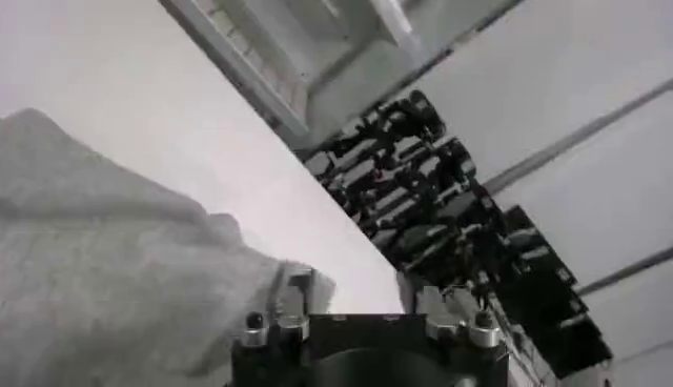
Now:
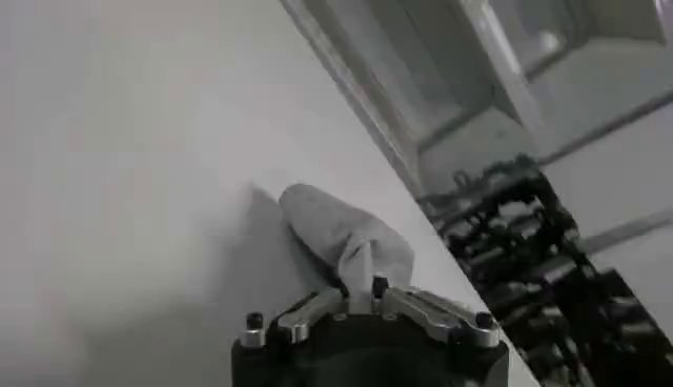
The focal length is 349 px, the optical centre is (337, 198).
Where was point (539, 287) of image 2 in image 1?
[446, 226]
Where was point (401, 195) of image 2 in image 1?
[222, 94]
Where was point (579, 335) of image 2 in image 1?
[487, 267]
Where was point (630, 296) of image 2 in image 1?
[530, 226]
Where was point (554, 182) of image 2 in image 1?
[455, 123]
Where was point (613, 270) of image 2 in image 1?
[517, 207]
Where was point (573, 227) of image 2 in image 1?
[468, 159]
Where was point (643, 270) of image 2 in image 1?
[540, 203]
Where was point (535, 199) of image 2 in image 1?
[426, 130]
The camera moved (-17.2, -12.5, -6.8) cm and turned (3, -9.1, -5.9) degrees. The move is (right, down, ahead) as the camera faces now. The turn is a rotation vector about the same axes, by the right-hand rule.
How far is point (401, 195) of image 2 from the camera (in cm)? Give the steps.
In image 1: (222, 94)
Lens distortion: small
Without the rotation = (222, 94) rotated by (-3, 9.1, 5.9) degrees = (292, 109)
Parallax in x = 292 - 401 = -109 px
Pixels from centre = 292 - 337 = -45 px
Depth = (focal length × move right - pixels from centre × move ahead) / parallax = (349 × (-17.2) - (-45) × (-6.8)) / (-109) = (-6002.8 - 306) / (-109) = -6308.8 / (-109) = 57.9 cm
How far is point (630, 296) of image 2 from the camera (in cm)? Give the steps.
In image 1: (530, 226)
Lens distortion: small
Without the rotation = (530, 226) rotated by (-3, 9.1, 5.9) degrees = (606, 274)
Parallax in x = 606 - 630 = -24 px
Pixels from centre = 606 - 337 = 269 px
Depth = (focal length × move right - pixels from centre × move ahead) / parallax = (349 × (-17.2) - 269 × (-6.8)) / (-24) = (-6002.8 - (-1829.2)) / (-24) = -4173.6 / (-24) = 173.9 cm
